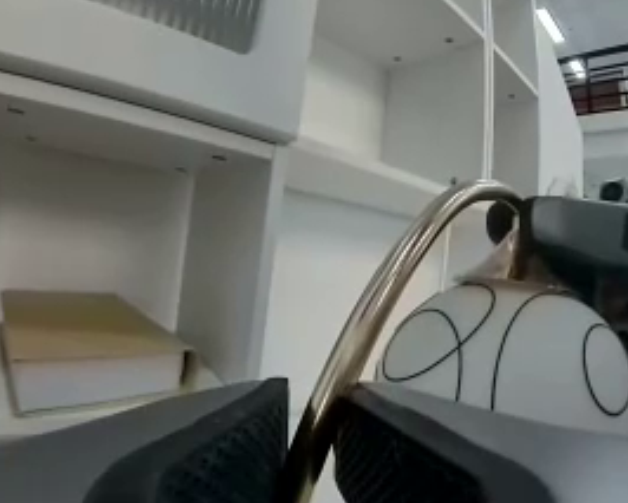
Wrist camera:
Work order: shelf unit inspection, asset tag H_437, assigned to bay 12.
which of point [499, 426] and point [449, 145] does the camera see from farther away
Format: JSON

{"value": "point [449, 145]"}

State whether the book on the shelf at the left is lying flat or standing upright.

Lying flat

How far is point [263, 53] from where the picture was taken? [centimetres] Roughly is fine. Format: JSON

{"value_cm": 28}

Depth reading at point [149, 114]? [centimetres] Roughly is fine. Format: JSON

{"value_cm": 25}

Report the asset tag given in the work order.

The asset tag is H_437.

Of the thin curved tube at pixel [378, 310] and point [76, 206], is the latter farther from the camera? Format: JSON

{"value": true}

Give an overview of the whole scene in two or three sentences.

The view looks past two dark gripper fingers toward a white shelving unit with mostly empty compartments, one of which holds a thick book with a tan cover. A shiny curved metal tube rises from between the fingers, and a white rounded object with black looping lines sits to the right. Bright ceiling lights and a dark railing appear in the background at the upper right.

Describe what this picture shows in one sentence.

A gripper with dark, textured fingers holds a curved metal tube in front of white shelving, with a rounded white object with black looping lines at the right.

